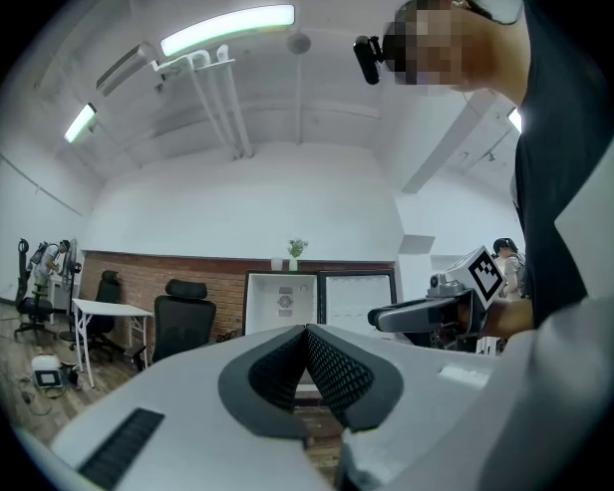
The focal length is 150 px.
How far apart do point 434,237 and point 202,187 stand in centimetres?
272.2

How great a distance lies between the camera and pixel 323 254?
4.608ft

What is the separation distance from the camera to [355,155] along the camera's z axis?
1.861 m

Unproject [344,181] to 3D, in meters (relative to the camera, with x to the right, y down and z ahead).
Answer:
(0.443, -0.761, 1.693)

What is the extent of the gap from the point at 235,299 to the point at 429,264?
2.036 m

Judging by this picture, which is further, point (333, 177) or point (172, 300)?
point (333, 177)

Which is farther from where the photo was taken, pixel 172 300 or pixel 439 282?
pixel 172 300

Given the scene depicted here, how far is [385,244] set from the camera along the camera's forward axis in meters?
1.451

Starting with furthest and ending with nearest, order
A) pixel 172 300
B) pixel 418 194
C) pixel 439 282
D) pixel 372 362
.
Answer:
pixel 418 194
pixel 172 300
pixel 439 282
pixel 372 362

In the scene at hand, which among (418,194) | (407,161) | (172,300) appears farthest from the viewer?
(418,194)

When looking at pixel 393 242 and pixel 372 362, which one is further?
pixel 393 242

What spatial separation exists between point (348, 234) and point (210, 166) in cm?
201.6

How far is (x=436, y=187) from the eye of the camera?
160.6 centimetres

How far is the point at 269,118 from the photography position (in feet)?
5.201

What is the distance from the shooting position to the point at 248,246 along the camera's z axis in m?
1.409

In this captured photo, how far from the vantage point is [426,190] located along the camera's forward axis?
1.562 meters

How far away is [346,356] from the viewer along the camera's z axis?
0.063 meters

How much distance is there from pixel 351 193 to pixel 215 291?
180.8cm

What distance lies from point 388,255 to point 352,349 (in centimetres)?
156.7

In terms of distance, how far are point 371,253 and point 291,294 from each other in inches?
34.92

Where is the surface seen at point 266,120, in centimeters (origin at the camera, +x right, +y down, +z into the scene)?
(-52.2, -163.9, 160.7)

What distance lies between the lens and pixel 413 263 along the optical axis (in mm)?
1346

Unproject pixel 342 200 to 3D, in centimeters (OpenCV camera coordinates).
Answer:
(38.8, -49.5, 160.1)
